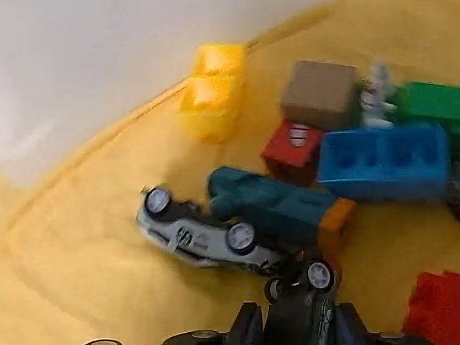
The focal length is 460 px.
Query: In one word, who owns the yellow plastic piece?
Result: Unknown
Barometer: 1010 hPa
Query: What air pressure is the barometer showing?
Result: The barometer shows 1010 hPa.
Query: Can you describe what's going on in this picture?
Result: A jumble of small toys and plastic blocks lies on a yellow cloth, with a pale surface at the upper left. Among them is a silver and black toy car tipped over so its wheels show. Dark gripper parts are visible at the bottom edge.
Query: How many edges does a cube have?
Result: Twelve edges
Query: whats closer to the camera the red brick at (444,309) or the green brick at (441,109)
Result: red brick
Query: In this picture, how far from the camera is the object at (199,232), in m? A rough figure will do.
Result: 0.17
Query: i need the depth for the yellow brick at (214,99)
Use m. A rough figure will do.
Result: 0.20
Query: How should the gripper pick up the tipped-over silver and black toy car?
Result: Grip it gently across the sides of its body, keeping clear of the wheels.
